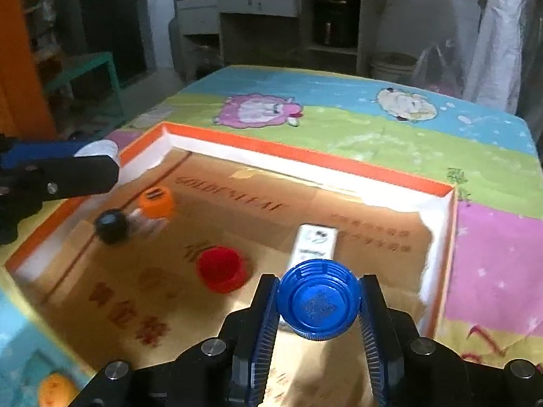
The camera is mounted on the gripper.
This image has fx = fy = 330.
the blue bottle cap at x=318, y=306 width, estimated: 3.0 centimetres
distance between the tray at x=317, y=157 and the black cap at x=112, y=226: 18.0 centimetres
the red cap at x=220, y=268 range from camera: 20.1 centimetres
true distance the blue bottle cap at x=318, y=306 to the red cap at x=220, y=268: 10.9 centimetres
distant one of the orange cap at x=156, y=203, the blue bottle cap at x=318, y=306: the orange cap
